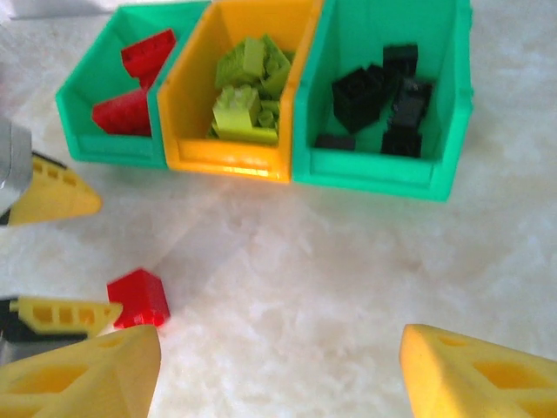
the red lego at x=140, y=299 camera distance - 0.262m.
estimated depth of the point at x=459, y=385 - 0.065m.
the orange bin at x=227, y=160 distance from lens - 0.299m.
depth at the point at x=271, y=138 - 0.291m.
nearer to lens (the point at x=157, y=53 / the point at x=372, y=317) - The point at x=372, y=317.
the point at x=172, y=74-the point at x=434, y=192 closer to camera - The point at x=434, y=192.
the point at x=281, y=277 depth estimate - 0.280m.
